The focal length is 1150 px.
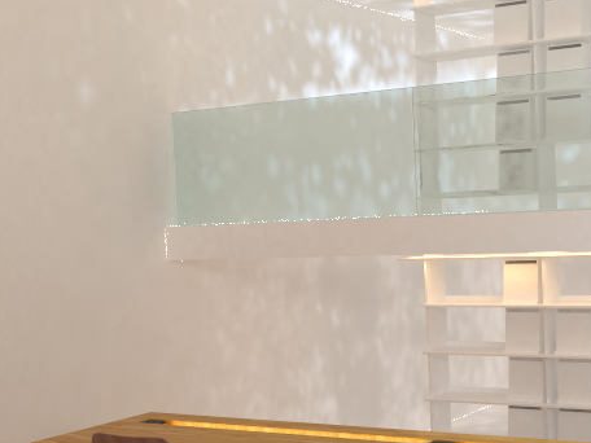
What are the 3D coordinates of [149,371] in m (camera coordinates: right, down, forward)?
(-0.95, 0.98, 7.53)

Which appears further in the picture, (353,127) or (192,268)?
(192,268)

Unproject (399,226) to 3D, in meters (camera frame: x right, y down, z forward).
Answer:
(0.61, 0.03, 6.74)

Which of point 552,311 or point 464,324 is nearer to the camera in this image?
point 552,311

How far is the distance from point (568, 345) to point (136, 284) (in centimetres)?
285

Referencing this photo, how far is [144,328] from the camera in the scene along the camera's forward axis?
7.50 metres

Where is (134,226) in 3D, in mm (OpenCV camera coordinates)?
(-1040, 31, 7455)

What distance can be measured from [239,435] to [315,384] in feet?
15.0

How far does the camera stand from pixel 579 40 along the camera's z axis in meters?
7.48

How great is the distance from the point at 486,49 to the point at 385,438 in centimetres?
390

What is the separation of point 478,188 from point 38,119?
260 cm

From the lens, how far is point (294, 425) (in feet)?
15.9

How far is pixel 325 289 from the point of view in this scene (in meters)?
9.38

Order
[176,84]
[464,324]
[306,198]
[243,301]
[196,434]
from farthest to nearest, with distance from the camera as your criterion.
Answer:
[464,324]
[243,301]
[176,84]
[306,198]
[196,434]

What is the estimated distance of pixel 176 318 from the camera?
778cm

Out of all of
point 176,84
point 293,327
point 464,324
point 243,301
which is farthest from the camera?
point 464,324

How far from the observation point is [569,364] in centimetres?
752

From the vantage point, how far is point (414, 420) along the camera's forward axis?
10596 mm

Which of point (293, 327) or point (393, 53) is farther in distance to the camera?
point (393, 53)

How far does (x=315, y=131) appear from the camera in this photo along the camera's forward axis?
717 centimetres

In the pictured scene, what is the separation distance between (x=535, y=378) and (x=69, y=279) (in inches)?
123

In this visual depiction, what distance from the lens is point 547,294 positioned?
7.58 metres

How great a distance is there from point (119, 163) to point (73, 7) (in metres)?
1.01
